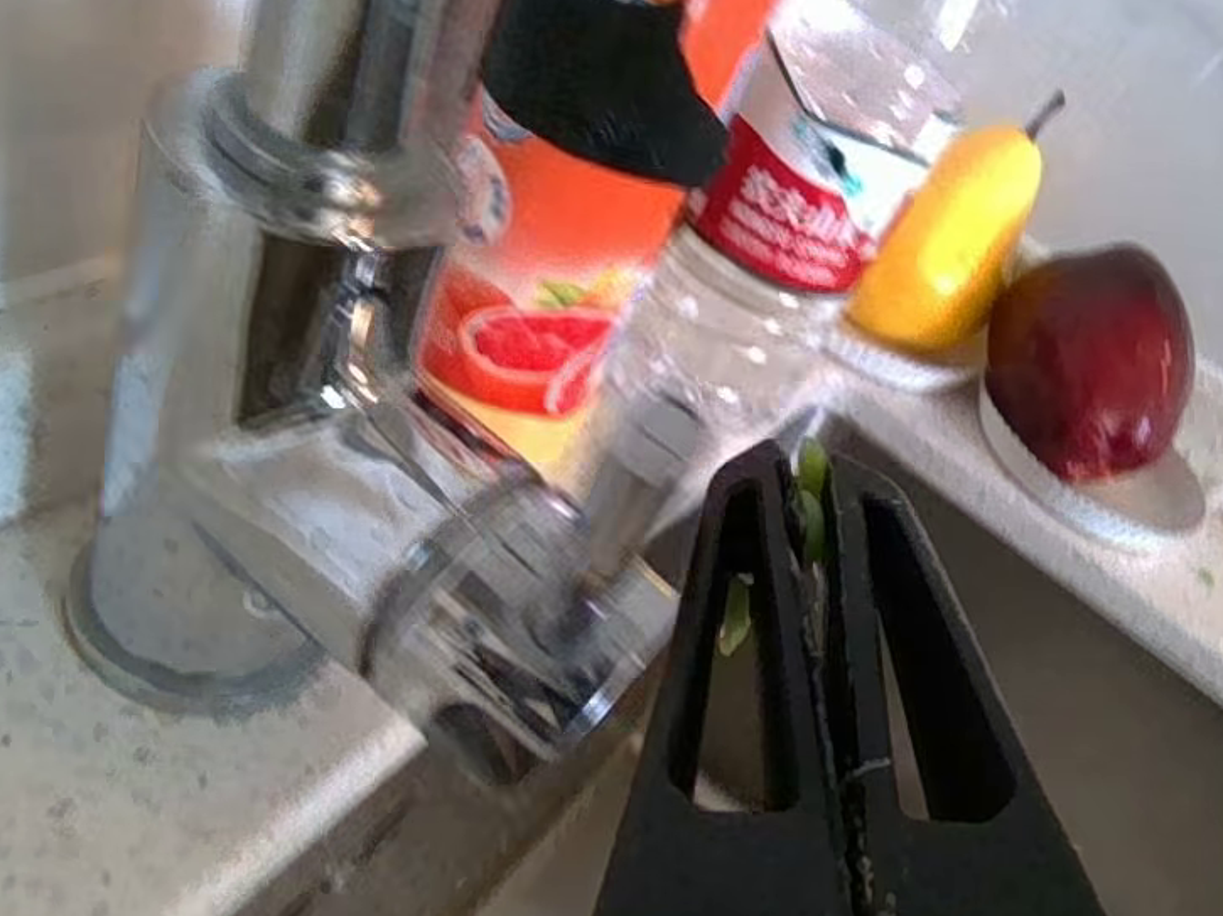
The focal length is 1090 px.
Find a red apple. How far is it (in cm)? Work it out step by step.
Location: (1092, 338)
Endpoints: (1069, 255), (1109, 476)
Size in the image = sqrt((1109 - 1069)^2 + (476 - 255)^2) = 225 px
Actual size: about 9.0 cm
Depth = focal length * actual size / size in the image = 1090 * 9.0 / 225 = 43.6 cm
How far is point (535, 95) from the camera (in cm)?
23.5
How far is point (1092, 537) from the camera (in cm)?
43.7
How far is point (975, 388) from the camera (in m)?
0.470
